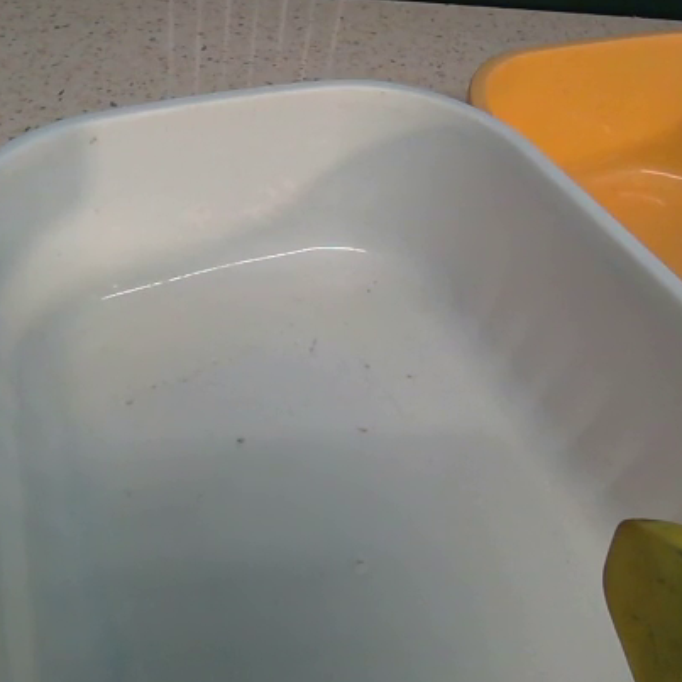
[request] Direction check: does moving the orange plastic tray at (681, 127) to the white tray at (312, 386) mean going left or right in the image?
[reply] left
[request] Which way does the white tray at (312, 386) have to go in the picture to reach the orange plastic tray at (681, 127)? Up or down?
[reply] up
